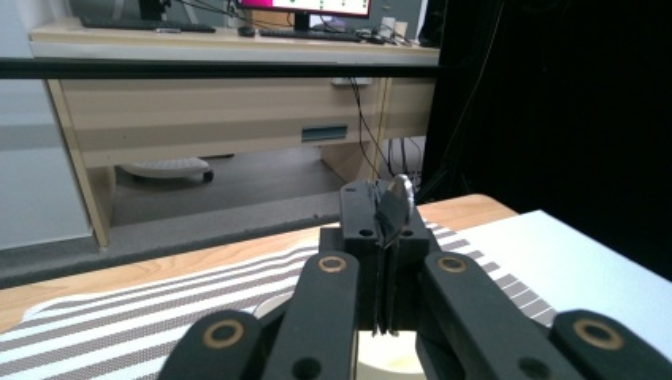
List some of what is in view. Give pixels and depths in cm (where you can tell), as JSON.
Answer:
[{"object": "wooden desk", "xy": [221, 111], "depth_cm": 124.2}, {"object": "spoon", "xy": [393, 208]}]

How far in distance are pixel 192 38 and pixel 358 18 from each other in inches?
31.57

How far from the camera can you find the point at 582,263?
0.396 m

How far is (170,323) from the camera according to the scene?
0.277 metres

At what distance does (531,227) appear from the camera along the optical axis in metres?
0.457

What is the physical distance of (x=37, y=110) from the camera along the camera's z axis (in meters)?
0.988

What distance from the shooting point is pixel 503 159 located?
1.336m

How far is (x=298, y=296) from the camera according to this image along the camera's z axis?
0.203 ft

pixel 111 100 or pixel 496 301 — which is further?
pixel 111 100

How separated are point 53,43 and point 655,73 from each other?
1.607 meters

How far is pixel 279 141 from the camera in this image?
1.399 m

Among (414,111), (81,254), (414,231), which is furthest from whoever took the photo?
(414,111)

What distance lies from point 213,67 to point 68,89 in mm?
505

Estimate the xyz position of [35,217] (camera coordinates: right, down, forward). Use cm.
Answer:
(-99.8, 9.3, 112.9)

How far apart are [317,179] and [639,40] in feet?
4.596

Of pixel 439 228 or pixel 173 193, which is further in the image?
pixel 173 193

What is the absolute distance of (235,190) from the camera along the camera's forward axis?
173.9 cm

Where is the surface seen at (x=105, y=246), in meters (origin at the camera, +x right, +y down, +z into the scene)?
(-0.870, 0.213, 1.281)
